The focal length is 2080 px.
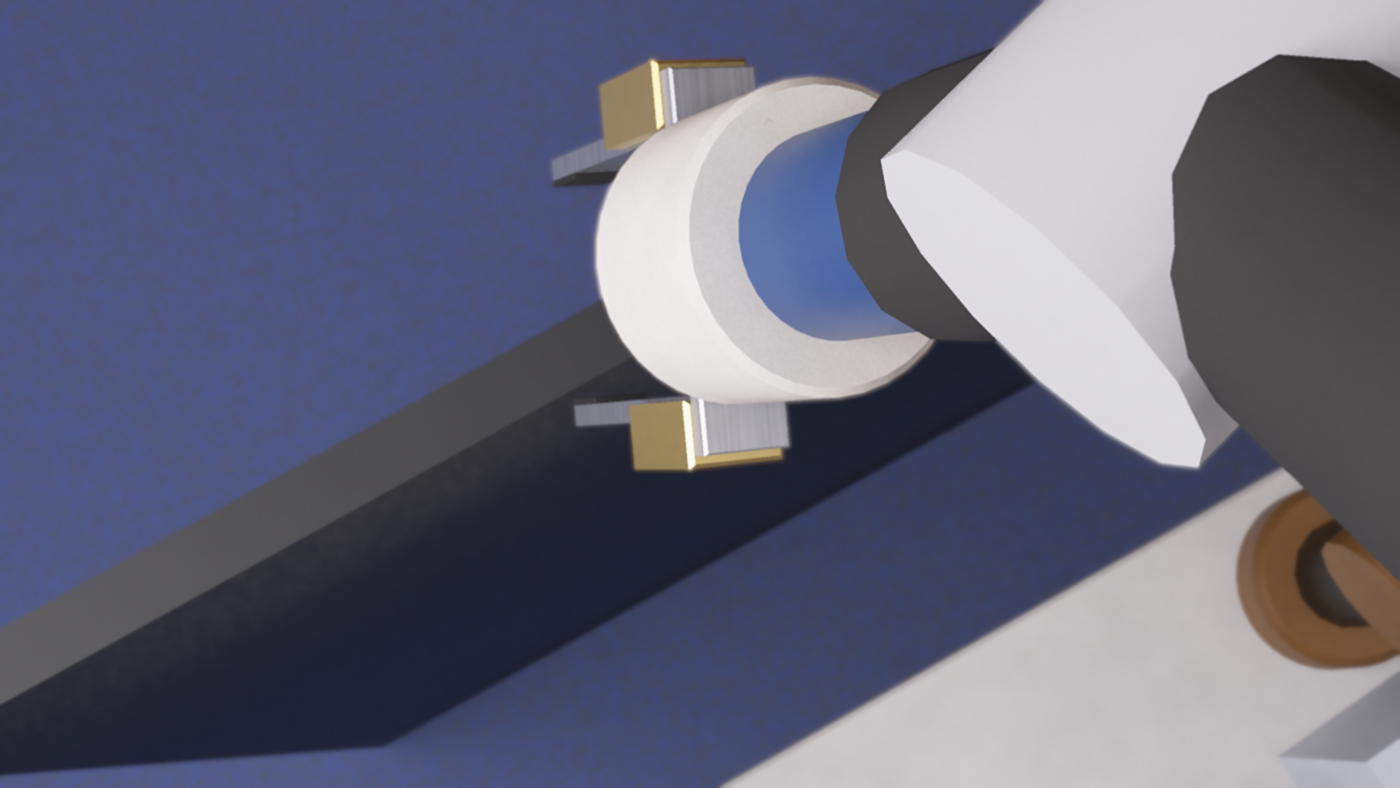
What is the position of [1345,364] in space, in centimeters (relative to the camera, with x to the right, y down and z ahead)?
(7.5, -0.3, 24.2)

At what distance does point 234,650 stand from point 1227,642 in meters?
0.408

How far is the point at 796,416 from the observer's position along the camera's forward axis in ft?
3.257

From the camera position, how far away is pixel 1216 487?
161.6 centimetres

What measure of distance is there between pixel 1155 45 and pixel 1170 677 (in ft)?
2.061

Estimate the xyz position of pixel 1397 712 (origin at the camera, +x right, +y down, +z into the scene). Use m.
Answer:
(0.266, 0.121, 0.791)

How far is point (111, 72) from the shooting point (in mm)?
1674

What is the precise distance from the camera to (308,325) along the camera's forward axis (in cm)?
164.0

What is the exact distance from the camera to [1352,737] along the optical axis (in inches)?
31.55

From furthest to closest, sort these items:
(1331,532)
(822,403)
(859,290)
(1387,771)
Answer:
1. (822,403)
2. (1331,532)
3. (1387,771)
4. (859,290)

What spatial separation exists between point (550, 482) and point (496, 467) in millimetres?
94

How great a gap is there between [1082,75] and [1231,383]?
0.047 meters

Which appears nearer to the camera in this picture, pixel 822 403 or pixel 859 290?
pixel 859 290

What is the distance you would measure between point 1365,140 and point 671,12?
1453 mm

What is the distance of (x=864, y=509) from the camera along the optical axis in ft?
5.298

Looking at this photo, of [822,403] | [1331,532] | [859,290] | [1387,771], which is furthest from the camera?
[822,403]

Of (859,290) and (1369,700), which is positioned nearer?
(859,290)

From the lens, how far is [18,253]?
5.417 ft

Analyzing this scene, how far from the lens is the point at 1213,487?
1.616 m

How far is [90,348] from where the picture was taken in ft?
5.376

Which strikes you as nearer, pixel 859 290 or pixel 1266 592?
pixel 859 290

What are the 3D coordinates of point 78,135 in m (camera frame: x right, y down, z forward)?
(-0.499, -0.207, 1.666)
